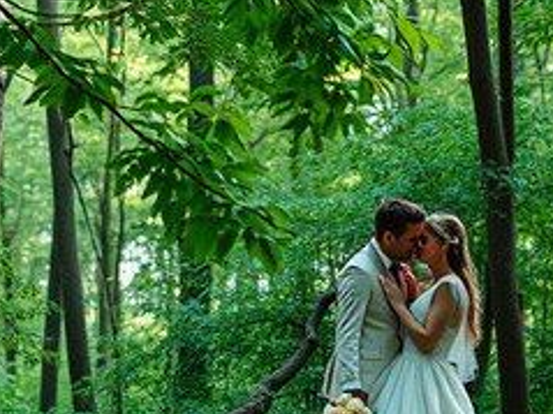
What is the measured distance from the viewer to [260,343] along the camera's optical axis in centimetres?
1529

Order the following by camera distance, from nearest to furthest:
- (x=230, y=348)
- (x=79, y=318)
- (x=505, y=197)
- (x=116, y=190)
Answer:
(x=116, y=190) → (x=505, y=197) → (x=230, y=348) → (x=79, y=318)

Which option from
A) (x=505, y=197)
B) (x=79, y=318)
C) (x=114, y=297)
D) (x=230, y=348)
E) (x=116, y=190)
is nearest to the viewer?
(x=116, y=190)

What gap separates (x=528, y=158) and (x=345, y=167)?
2.43 metres

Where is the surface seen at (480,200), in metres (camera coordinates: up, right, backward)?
(0.06, 1.80, -13.23)

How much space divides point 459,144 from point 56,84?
6854 millimetres

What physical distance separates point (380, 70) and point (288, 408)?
22.7 ft

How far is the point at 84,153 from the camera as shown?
33772mm

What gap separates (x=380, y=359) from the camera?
8.40 metres

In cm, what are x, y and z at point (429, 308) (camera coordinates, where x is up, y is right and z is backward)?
(-56, 85, -832)

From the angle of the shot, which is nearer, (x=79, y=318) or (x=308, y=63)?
(x=308, y=63)

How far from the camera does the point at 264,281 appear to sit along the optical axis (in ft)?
53.5

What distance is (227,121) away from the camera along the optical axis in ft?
27.6

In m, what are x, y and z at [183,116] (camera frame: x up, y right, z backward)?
(0.49, -0.50, -8.18)

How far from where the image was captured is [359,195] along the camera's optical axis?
1467 cm

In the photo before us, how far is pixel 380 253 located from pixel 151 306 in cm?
908

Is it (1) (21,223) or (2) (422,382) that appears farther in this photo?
(1) (21,223)

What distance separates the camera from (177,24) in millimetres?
8831

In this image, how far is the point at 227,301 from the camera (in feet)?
51.8

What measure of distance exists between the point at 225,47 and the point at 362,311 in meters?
1.82

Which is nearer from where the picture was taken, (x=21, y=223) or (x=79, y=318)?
(x=79, y=318)

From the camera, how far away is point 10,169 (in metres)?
35.9

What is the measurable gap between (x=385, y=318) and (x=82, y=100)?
81.3 inches
